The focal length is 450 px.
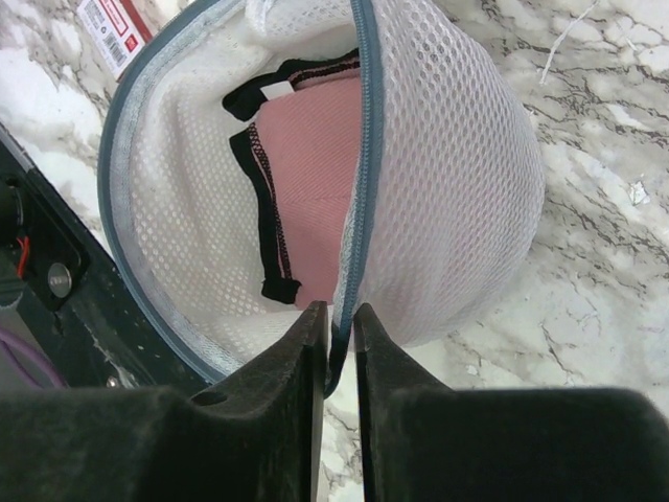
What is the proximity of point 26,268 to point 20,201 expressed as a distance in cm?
6.1

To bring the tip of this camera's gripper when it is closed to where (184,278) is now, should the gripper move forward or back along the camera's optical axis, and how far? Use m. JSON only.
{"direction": "forward", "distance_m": 0.049}

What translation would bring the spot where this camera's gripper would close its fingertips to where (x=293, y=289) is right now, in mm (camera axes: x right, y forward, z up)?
(-22, 78, 0)

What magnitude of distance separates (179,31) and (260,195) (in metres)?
0.077

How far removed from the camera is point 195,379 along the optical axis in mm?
348

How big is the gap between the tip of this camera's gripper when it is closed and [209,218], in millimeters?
89

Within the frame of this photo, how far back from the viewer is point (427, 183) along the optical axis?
0.453ft

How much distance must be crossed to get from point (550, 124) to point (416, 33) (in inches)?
4.70

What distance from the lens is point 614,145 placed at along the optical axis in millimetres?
210

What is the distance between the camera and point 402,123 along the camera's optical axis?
0.421 ft

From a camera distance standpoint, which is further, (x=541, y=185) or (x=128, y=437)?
(x=541, y=185)

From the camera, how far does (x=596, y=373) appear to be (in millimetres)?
221

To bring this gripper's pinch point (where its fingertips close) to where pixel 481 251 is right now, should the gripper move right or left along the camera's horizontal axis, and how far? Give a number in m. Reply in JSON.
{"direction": "right", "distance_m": 0.054}

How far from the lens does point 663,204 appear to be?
202 millimetres

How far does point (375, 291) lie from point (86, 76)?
352 mm

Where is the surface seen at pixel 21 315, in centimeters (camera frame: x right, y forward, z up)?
(-29.4, 44.0, -6.1)

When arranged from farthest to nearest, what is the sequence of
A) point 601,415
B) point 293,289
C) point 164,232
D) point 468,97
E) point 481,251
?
1. point 293,289
2. point 164,232
3. point 481,251
4. point 468,97
5. point 601,415

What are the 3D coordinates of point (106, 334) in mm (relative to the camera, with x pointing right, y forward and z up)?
(-190, 387, -69)

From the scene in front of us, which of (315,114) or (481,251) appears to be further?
(315,114)

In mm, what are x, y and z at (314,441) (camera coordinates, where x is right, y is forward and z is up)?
(-5, 106, -45)

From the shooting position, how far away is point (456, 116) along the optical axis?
0.143 m

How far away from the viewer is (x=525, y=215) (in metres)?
0.186

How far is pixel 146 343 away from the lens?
14.47 inches

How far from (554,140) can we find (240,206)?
0.520 feet

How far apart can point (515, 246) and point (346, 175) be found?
82mm

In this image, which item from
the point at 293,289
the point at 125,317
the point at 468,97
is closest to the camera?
the point at 468,97

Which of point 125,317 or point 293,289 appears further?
point 125,317
